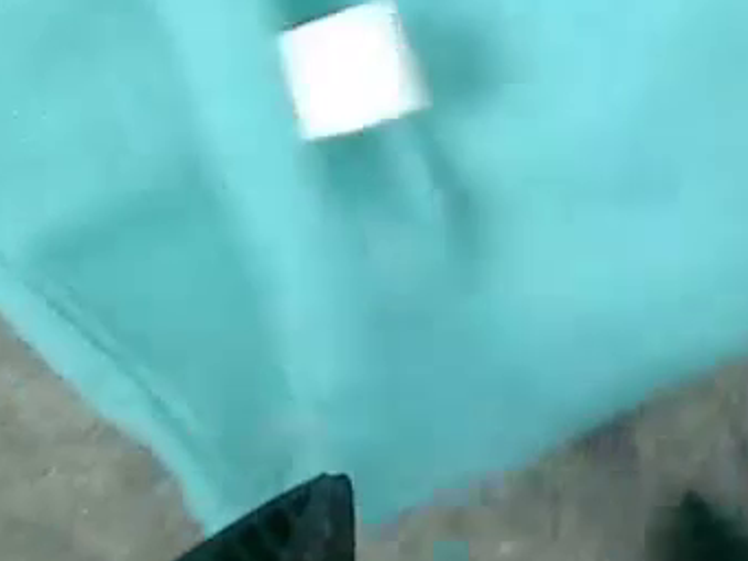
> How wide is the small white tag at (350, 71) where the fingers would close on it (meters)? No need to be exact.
0.02 m
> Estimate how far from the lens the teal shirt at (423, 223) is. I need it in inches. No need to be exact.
7 in
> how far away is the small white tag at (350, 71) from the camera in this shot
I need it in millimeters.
168 mm
